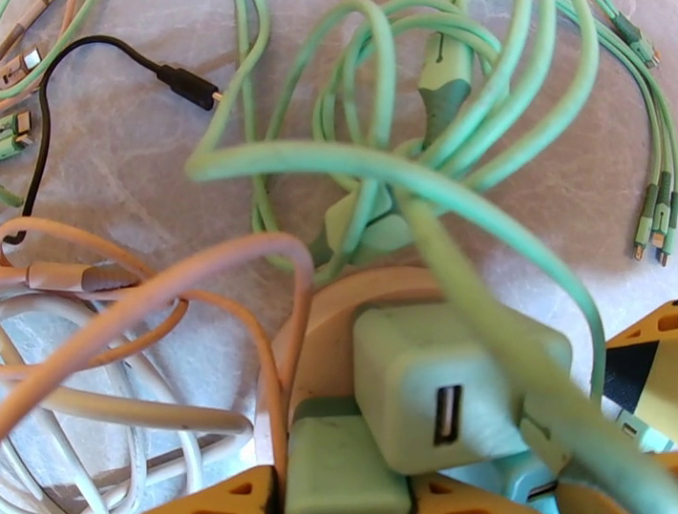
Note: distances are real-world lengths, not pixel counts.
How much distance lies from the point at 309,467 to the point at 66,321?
0.111 m

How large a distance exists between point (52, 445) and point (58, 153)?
0.419 feet

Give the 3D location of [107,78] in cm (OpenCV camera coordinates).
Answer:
(-8.3, -6.6, 11.4)

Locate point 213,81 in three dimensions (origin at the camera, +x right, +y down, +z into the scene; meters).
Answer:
(-0.042, -0.059, 0.120)

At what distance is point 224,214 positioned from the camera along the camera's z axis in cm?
12.7

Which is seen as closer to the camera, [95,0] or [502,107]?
[502,107]

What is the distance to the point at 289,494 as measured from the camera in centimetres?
6.9

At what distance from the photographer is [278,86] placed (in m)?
0.123

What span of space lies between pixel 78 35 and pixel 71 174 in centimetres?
5.7

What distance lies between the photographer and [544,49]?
0.064 meters

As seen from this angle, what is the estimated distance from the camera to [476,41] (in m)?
0.087

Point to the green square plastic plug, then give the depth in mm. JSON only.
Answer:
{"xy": [343, 469], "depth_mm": 74}

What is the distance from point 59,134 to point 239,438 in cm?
13.4

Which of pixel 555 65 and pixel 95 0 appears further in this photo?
pixel 555 65

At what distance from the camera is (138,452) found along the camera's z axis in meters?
0.129

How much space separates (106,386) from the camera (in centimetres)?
13.0

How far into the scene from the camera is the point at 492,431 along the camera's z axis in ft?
0.218

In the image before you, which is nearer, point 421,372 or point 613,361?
point 421,372
